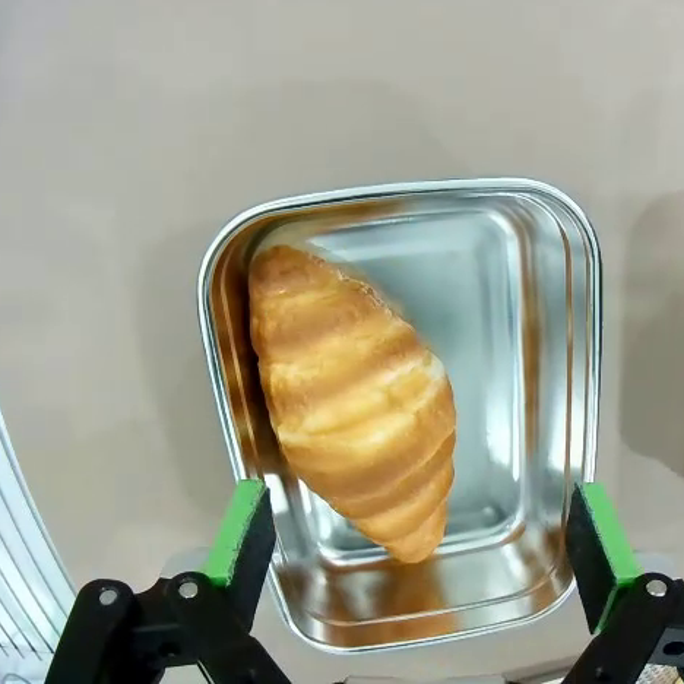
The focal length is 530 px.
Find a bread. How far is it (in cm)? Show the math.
Position in the image: (352, 399)
Edge pixels: (270, 421), (449, 381)
Size in the image = √((449 − 270)² + (421 − 381)²) = 183 px
Physical size ≈ 6.6 cm
Distance from the camera = focal length × physical size / size in the image = 530 × 6.6 / 183 = 19.1 cm
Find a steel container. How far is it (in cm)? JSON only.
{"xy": [580, 363], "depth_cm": 18.2}
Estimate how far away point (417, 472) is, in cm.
19.1
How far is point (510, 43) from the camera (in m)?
0.191
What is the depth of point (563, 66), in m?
0.197
